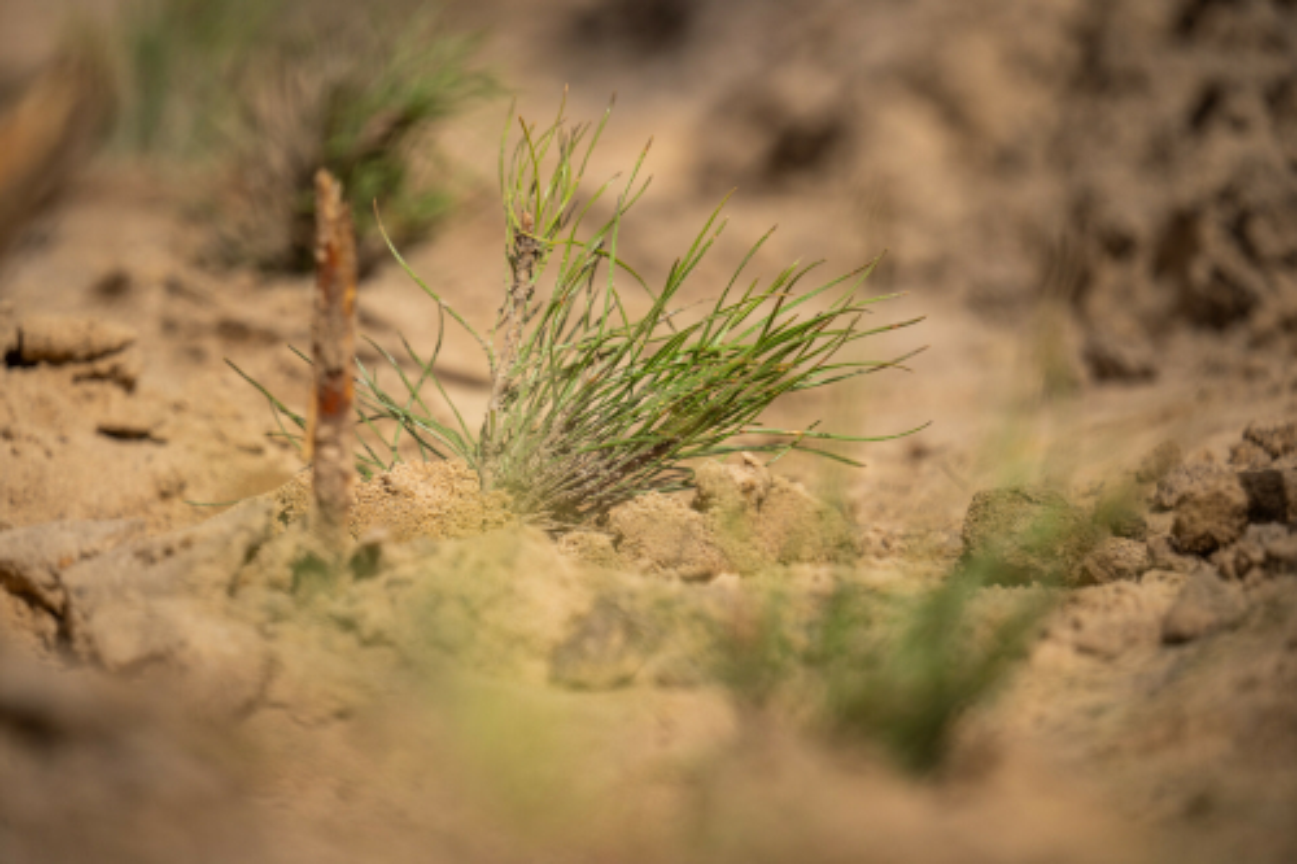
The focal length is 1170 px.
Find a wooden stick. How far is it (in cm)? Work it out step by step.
Pixel: (333, 361)
Endpoints: (330, 543), (333, 177)
Apparent span = sqrt((333 - 330)**2 + (543 - 177)**2) = 366 px
Actual span ~ 7.5 cm
Depth = focal length * actual span / apparent span = 1170 * 7.5 / 366 = 24.0 cm
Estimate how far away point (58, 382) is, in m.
0.366
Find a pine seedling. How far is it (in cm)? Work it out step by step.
Pixel: (616, 361)
Endpoints: (273, 403), (916, 320)
Apparent span = sqrt((916 - 273)**2 + (403 - 320)**2) = 648 px
Actual span ~ 16.9 cm
Depth = focal length * actual span / apparent span = 1170 * 16.9 / 648 = 30.5 cm
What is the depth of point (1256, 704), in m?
0.210
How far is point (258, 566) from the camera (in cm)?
24.8
